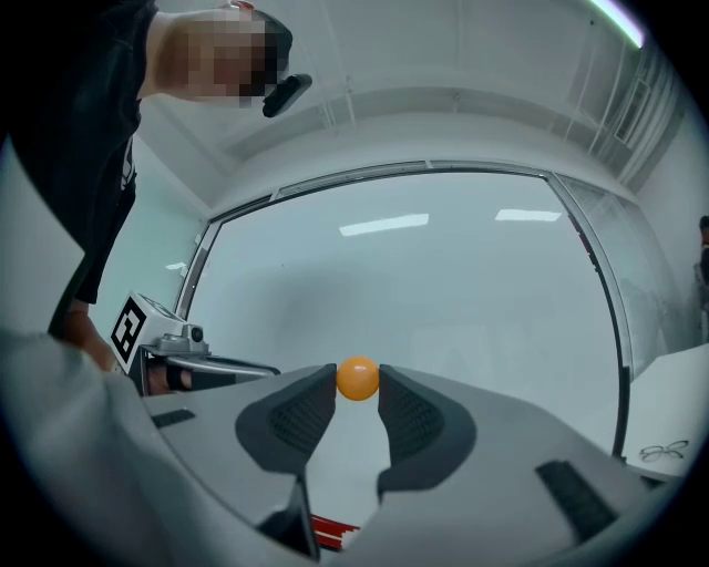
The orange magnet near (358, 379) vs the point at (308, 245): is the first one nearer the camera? yes
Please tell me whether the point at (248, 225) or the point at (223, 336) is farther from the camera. point at (248, 225)
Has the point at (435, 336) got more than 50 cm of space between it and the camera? no
